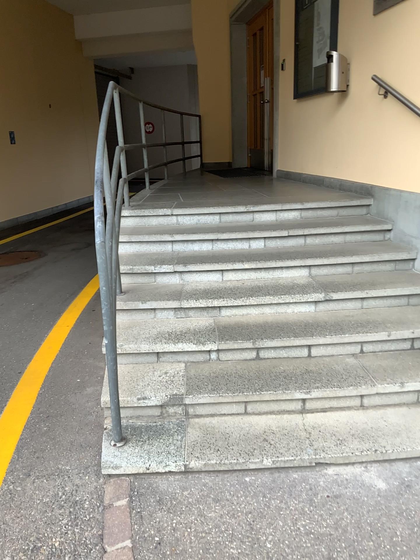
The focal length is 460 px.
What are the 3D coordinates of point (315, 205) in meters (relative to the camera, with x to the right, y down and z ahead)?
(0.90, -0.58, 3.94)

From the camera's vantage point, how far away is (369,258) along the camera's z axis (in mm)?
3248

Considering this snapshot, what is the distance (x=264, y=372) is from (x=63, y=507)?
116 cm

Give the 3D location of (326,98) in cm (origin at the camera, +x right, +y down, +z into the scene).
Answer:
(112, -168, 446)

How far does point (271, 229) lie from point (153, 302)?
1137 mm

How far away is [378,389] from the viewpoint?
94.6 inches

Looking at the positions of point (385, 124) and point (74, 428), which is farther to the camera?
point (385, 124)

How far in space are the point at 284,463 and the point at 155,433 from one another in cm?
63

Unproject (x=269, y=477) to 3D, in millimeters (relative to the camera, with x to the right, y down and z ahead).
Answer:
(265, 898, 2055)

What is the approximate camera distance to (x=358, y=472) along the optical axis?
2059 mm

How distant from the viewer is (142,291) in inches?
120

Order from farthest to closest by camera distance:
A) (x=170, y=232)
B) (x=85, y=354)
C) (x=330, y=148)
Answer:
(x=330, y=148) > (x=170, y=232) > (x=85, y=354)

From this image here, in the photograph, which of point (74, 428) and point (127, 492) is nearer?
point (127, 492)

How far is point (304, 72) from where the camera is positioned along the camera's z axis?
15.8ft

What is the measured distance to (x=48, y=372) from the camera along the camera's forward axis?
306 cm

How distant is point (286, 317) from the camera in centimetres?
285

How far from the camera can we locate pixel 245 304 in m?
2.94

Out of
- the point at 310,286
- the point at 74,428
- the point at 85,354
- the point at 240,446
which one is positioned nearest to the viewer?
the point at 240,446

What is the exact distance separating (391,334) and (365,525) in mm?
1193

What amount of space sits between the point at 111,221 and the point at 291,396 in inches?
67.0

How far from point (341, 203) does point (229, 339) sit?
1.89 meters

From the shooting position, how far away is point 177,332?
275 centimetres

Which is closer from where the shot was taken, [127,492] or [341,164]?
[127,492]
